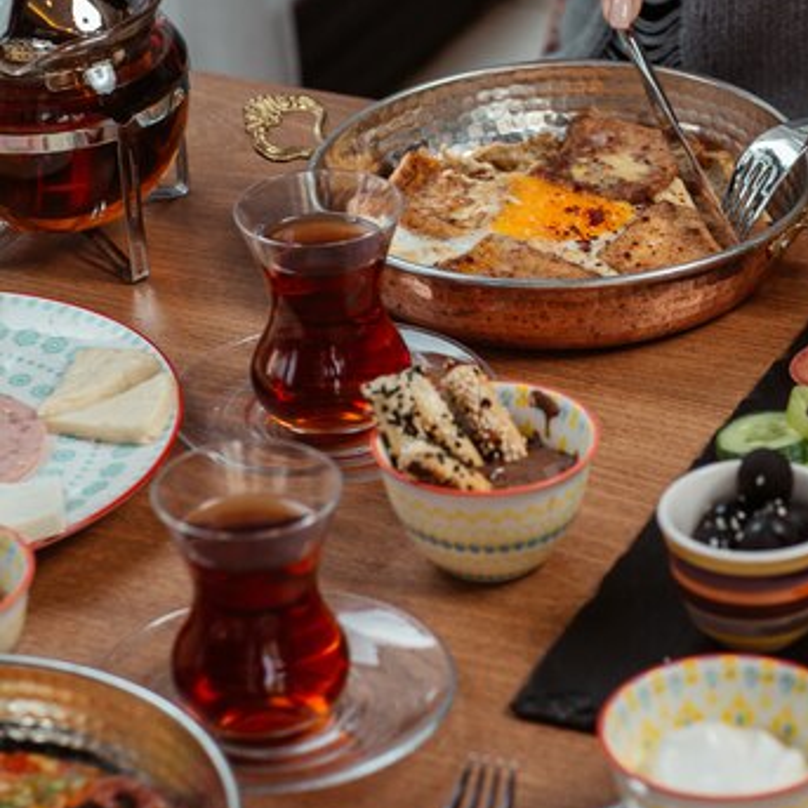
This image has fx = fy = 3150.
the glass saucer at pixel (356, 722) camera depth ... 40.4in
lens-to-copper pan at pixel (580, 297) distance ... 47.4in
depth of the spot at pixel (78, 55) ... 49.1in
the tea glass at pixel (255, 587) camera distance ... 39.7in
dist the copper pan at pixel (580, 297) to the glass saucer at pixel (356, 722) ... 9.2in
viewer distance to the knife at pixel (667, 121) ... 53.4in
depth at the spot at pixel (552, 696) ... 40.7in
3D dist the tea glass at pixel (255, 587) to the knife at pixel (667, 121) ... 16.1in
